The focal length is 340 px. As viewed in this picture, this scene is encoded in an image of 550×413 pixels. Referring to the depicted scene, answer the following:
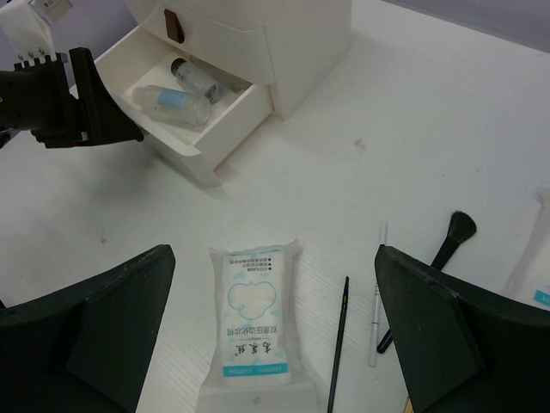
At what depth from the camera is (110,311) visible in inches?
3.70

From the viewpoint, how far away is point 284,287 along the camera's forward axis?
34.1 centimetres

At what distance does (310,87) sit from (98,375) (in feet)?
1.481

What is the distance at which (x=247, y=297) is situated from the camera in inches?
13.14

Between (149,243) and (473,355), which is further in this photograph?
(149,243)

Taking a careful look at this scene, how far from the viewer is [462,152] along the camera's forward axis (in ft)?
1.335

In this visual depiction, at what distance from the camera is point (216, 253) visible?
0.376 meters

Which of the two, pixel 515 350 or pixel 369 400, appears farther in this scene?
pixel 369 400

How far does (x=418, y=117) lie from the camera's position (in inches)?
17.27

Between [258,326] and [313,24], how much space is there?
0.345 m

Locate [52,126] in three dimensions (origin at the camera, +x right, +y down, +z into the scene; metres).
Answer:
(-0.222, -0.080, 0.339)

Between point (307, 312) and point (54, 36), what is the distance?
594mm

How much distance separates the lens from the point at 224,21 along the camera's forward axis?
348 millimetres

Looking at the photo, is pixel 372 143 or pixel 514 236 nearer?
pixel 514 236

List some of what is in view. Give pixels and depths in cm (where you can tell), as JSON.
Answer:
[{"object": "thin black brush", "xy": [339, 340], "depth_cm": 33.9}, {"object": "packet", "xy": [249, 331], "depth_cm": 31.9}, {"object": "box", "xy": [284, 43], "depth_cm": 37.7}, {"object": "table", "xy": [447, 103], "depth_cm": 44.0}, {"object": "white stick", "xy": [377, 298]}, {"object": "fan brush", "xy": [447, 245], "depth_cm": 35.8}]

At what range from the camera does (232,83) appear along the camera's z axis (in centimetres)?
48.9

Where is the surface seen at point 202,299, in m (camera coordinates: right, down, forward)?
(-0.079, 0.107, 0.383)

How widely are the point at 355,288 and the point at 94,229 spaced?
34.2cm
